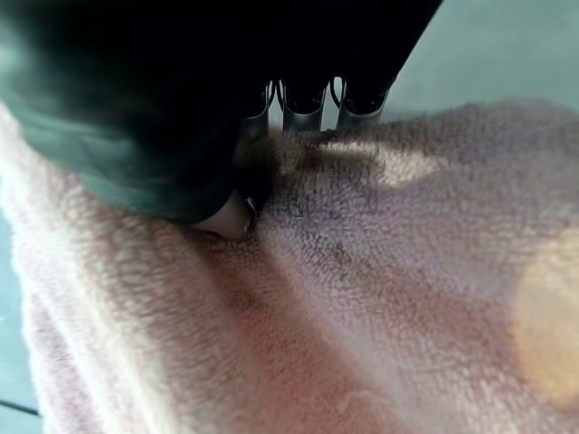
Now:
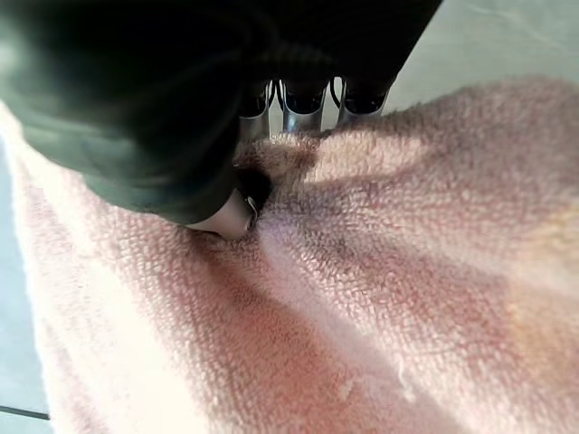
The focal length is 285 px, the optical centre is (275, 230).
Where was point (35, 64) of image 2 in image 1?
on the gripper
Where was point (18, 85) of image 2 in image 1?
on the gripper
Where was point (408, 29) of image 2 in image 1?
on the gripper
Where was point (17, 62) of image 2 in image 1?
on the gripper
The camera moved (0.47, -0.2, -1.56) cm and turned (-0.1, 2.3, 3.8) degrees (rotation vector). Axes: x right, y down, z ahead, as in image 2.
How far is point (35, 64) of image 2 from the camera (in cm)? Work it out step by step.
In image 1: it moves with the camera, so can't triangulate
Estimated depth ≈ 4.4 cm
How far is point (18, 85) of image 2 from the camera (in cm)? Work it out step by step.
In image 1: it moves with the camera, so can't triangulate
Estimated depth ≈ 4.7 cm
